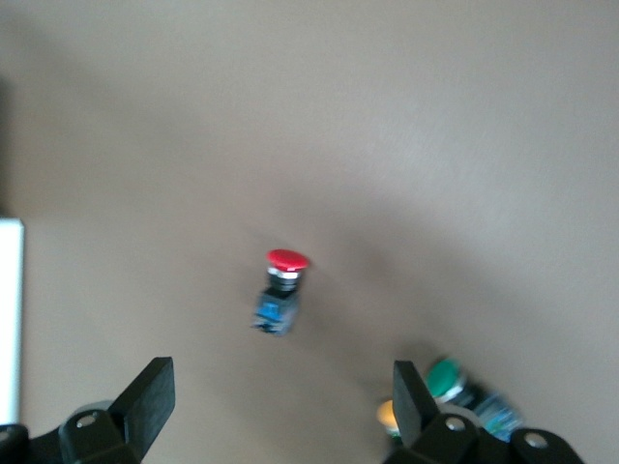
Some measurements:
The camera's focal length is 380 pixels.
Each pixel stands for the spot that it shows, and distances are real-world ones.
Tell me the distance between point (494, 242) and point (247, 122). 10.3 in.
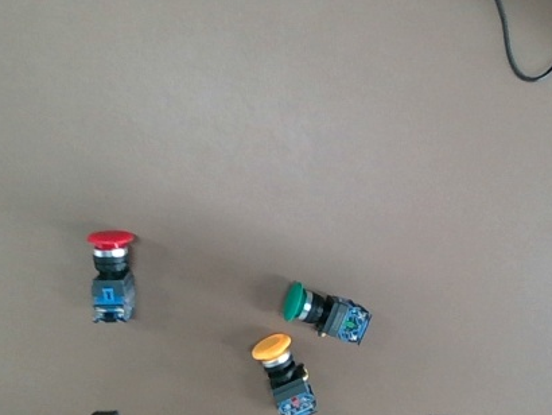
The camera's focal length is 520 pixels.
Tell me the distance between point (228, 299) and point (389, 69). 10.6 in.
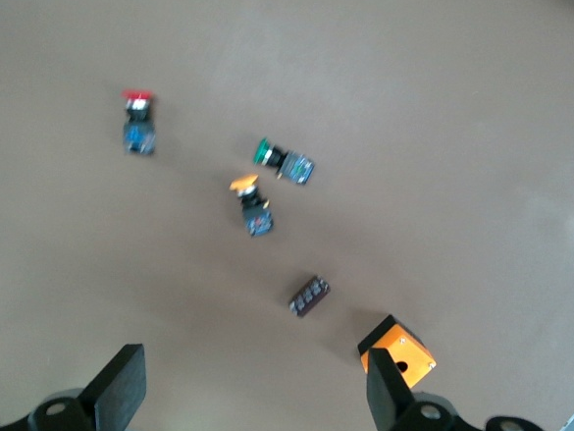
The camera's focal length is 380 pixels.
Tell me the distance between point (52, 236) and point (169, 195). 7.5 in.
